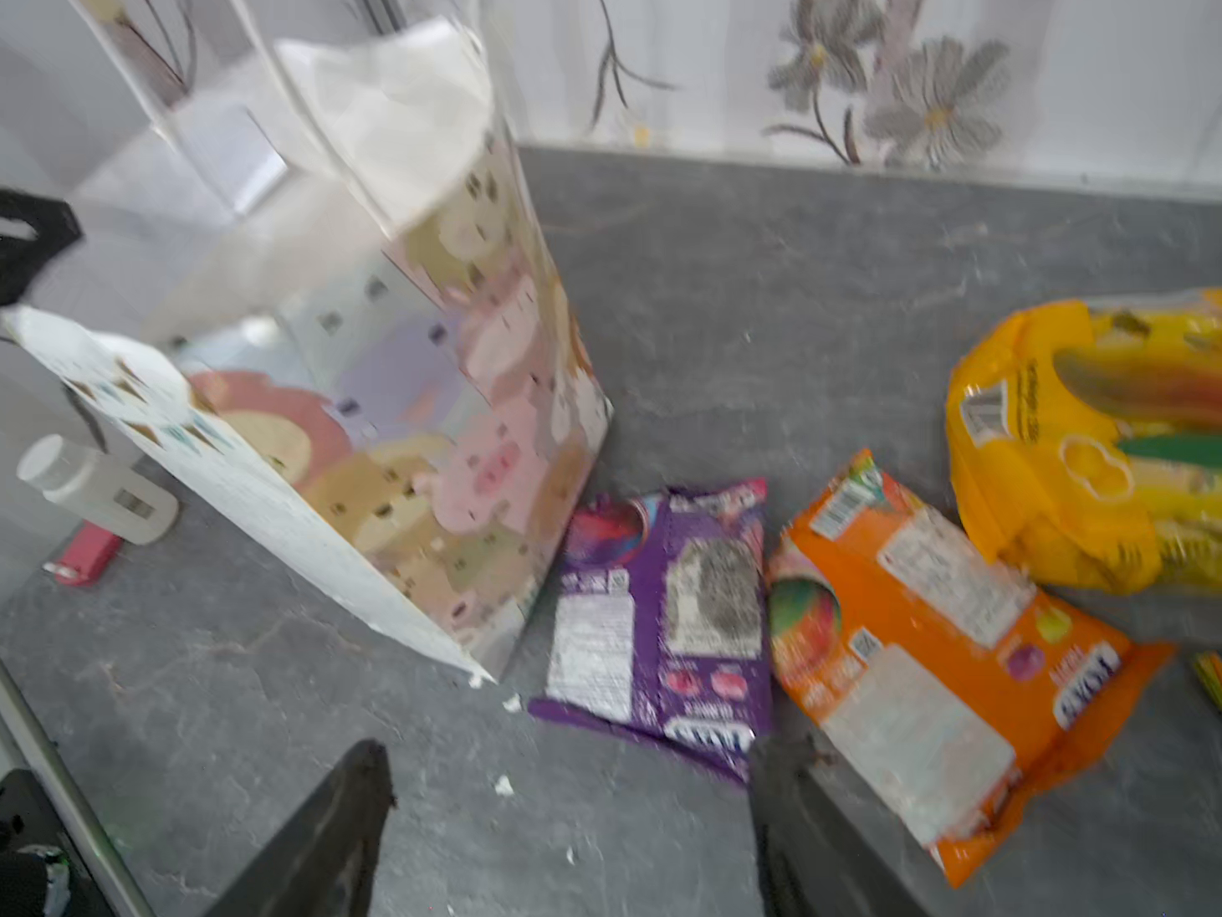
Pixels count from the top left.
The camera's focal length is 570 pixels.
[request] Width of the purple packet seen at <661, 633> please. [cm]
[reply] 11.7
[request] How far off is the orange packet seen at <968, 689> from whoever took this picture? [cm]
[reply] 26.2
